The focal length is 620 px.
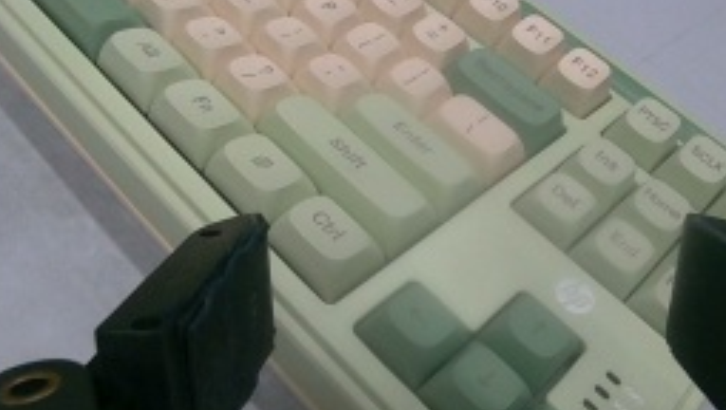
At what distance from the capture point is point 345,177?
0.150m

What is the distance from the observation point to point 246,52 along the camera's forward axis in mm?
177

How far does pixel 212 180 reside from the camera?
15.3cm

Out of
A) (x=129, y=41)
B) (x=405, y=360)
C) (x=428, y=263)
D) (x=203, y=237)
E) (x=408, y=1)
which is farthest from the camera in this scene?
(x=408, y=1)

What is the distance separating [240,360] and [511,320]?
0.226ft

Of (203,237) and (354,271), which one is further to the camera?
(354,271)

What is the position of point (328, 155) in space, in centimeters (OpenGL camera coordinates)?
(-0.8, 1.2, -15.4)

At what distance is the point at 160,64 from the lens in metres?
0.165

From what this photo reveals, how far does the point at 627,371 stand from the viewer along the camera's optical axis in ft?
0.446

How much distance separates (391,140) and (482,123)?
0.028m

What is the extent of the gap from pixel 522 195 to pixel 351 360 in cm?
6.7

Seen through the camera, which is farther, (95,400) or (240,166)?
(240,166)

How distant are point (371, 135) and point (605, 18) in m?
0.190

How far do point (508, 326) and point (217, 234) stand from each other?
0.069 m

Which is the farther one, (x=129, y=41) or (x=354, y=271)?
(x=129, y=41)

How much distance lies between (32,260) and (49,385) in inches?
3.78

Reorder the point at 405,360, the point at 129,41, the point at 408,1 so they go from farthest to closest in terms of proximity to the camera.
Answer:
the point at 408,1 → the point at 129,41 → the point at 405,360

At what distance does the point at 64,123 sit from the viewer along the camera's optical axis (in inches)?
6.86

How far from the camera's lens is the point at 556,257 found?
153 mm

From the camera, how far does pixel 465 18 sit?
0.204 m

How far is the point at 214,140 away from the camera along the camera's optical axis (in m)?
0.154

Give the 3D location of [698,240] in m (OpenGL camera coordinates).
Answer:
(0.049, -0.005, -0.086)

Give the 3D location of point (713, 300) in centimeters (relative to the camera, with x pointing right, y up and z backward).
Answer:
(4.9, -1.3, -8.2)
